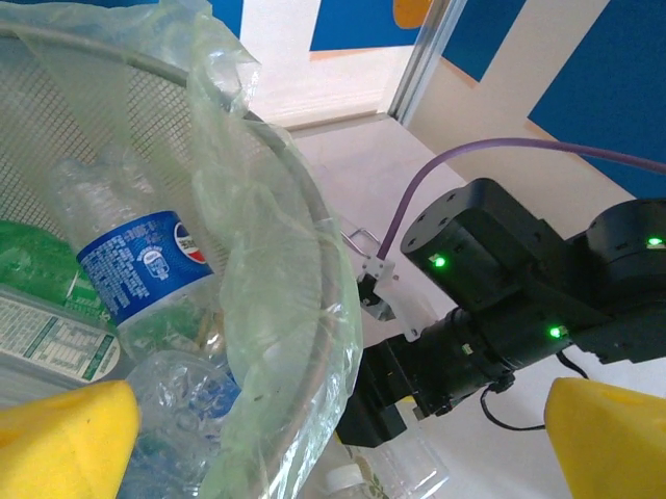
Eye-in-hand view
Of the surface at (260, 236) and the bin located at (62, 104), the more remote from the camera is the bin located at (62, 104).
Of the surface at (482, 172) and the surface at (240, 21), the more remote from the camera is the surface at (482, 172).
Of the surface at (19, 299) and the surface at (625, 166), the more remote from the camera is the surface at (625, 166).
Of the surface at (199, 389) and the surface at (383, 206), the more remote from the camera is the surface at (383, 206).
